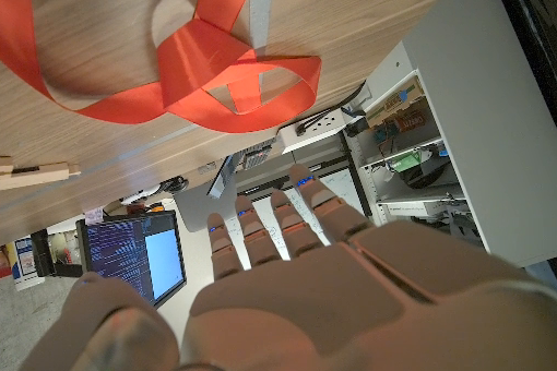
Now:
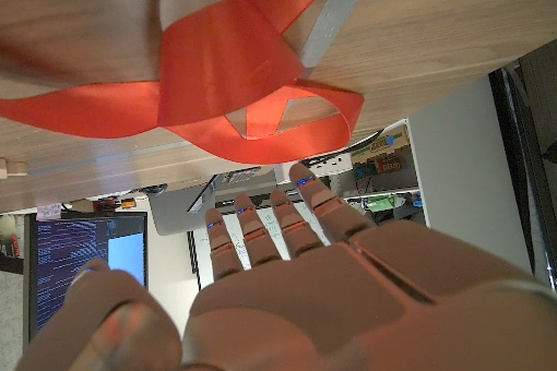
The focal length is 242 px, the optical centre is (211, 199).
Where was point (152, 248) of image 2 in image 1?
[184, 242]
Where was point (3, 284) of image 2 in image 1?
[64, 294]
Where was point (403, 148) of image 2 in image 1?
[421, 101]
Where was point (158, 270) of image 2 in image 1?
[194, 263]
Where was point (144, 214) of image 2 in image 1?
[173, 212]
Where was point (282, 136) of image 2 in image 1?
[267, 106]
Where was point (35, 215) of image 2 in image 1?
[83, 221]
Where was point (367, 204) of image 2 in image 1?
[392, 165]
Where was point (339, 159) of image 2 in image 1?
[332, 119]
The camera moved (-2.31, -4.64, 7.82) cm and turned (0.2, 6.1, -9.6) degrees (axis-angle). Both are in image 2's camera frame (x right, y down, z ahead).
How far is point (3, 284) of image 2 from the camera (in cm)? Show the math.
Match in image 1: (64, 294)
Lens distortion: small, but non-square pixels can throw off triangulation
Estimated depth ≈ 126.4 cm
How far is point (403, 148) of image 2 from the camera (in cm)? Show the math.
Match in image 1: (421, 101)
Lens distortion: small, but non-square pixels can throw off triangulation
Estimated depth ≈ 158.4 cm
